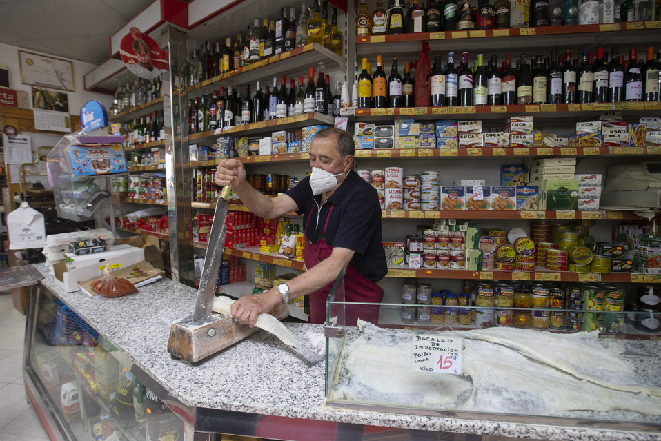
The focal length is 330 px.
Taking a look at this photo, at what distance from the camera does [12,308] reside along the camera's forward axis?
467 cm

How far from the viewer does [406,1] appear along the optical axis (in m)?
2.90

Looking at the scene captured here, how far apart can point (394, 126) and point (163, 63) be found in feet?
6.93

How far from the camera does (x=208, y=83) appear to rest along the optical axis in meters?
3.61

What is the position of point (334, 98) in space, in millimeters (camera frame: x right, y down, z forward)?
(34, -1089, 2977)

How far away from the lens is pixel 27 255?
12.5ft

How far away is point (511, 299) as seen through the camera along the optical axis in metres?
2.57

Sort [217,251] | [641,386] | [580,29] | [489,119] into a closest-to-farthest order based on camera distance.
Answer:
[641,386] < [217,251] < [580,29] < [489,119]

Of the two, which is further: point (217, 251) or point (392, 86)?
point (392, 86)

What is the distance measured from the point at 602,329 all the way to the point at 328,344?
0.81 metres

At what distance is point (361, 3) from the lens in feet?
8.90

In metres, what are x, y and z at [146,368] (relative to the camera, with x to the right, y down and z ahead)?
(-0.58, 0.47, 1.05)

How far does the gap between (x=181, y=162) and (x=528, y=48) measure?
10.2 ft

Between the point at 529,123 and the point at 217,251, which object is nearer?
the point at 217,251

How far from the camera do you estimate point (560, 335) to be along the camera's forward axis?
975mm

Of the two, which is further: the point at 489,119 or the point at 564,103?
the point at 489,119

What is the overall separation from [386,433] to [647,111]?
10.4 feet

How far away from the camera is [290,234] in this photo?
307cm

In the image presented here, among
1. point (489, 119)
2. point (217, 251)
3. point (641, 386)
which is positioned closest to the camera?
point (641, 386)

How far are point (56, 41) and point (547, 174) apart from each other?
6.15 meters

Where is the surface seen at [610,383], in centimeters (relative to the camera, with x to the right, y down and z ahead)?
(69, 40, 82)

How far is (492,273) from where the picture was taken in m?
2.48

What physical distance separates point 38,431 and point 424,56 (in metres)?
3.84
